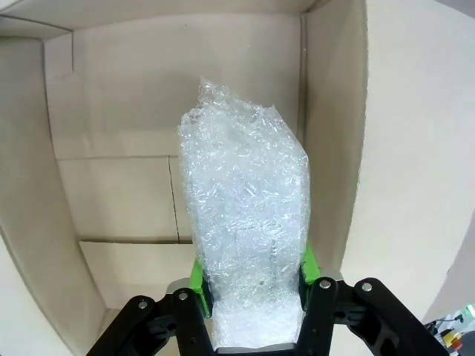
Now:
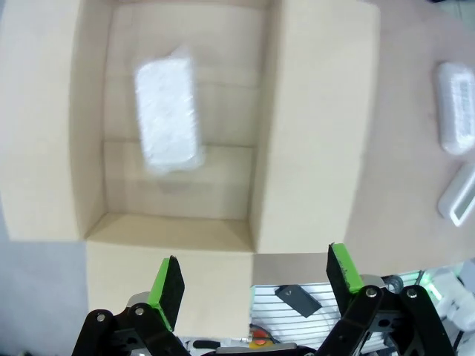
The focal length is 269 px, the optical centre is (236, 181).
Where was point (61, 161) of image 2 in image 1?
[29, 305]
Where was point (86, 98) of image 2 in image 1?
[32, 209]
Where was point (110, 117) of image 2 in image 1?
[80, 210]
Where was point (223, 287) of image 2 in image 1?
out of view
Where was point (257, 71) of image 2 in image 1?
[299, 128]
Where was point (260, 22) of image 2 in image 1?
[298, 38]
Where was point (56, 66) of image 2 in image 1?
out of view
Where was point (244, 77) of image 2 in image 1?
hidden
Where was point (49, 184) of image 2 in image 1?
[26, 324]
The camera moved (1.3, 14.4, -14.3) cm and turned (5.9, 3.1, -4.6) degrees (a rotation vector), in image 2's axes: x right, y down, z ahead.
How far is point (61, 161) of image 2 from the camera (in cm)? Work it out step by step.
In image 1: (29, 305)
Lens distortion: too large to triangulate
Depth by eye ≈ 29.8 cm
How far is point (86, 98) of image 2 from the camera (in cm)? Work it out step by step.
In image 1: (32, 209)
Lens distortion: too large to triangulate
Depth by eye ≈ 32.0 cm
